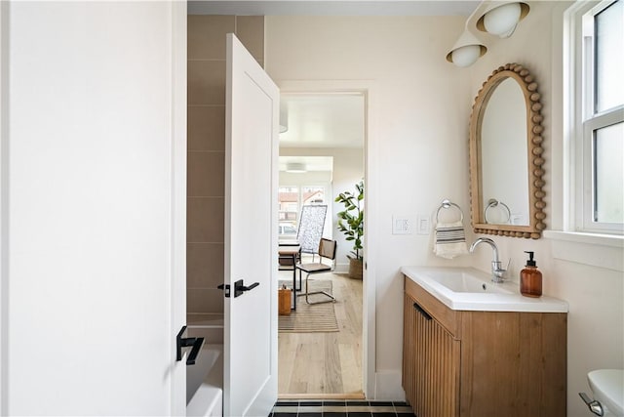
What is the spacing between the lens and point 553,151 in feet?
4.54

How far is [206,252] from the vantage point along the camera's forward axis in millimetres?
2016

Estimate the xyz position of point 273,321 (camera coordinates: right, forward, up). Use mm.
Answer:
(-242, 1949, -711)

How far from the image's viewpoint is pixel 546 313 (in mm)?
1275

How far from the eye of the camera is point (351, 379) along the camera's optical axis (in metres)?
2.36

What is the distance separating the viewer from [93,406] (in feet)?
1.65

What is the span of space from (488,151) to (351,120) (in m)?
2.86

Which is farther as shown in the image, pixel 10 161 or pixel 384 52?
pixel 384 52

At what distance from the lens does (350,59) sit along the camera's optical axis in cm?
208

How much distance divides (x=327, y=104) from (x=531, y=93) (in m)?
2.62

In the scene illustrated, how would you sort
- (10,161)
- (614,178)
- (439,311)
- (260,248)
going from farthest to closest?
1. (260,248)
2. (439,311)
3. (614,178)
4. (10,161)

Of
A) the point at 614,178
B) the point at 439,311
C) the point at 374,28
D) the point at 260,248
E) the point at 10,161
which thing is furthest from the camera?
the point at 374,28

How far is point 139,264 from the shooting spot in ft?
2.13

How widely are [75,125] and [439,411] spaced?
174cm

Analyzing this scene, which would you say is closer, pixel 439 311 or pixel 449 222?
pixel 439 311

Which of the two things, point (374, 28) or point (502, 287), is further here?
point (374, 28)

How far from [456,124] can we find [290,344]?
2.40 m

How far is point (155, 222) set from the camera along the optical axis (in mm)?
718

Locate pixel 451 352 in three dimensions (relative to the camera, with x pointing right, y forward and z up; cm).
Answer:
(60, 133, -61)

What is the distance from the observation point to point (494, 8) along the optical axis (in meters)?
1.42

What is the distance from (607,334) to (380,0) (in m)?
2.03

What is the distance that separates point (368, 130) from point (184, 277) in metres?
1.57

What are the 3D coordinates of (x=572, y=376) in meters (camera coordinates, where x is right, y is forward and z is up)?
(1.05, 1.24, -0.67)
